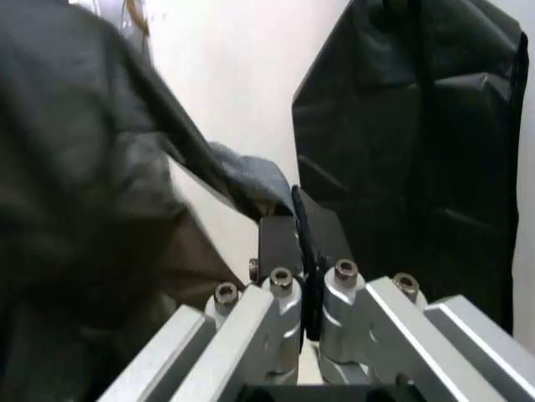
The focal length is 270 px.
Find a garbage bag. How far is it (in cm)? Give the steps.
Location: (407, 106)
Edges: (298, 153), (516, 167)
Span in pixels = √((516 − 298)² + (167 − 153)²) = 218 px
Actual span ≈ 27.5 cm
Depth = focal length × actual span / span in pixels = 270 × 27.5 / 218 = 34.1 cm
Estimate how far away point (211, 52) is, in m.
0.67
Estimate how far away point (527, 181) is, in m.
0.30
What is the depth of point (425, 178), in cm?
35.3
